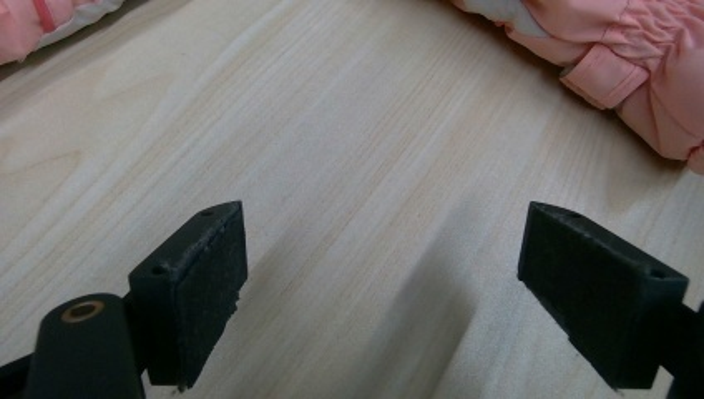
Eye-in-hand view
Subtracting the depth of the spot at [156, 268] from that of the spot at [40, 211] gives 5.0 cm.
Along the camera's viewing axis, the spot at [621, 44] is 12.7 cm out.
The segment joining the spot at [156, 268] and the spot at [447, 39] has a length of 14.7 cm.
The distance from the camera to the spot at [396, 256] is 11.9 cm.
The camera sees the spot at [447, 39] at a depth of 15.8 cm.
The estimated distance from the spot at [40, 211] to the spot at [396, 256] is 11.4 cm.
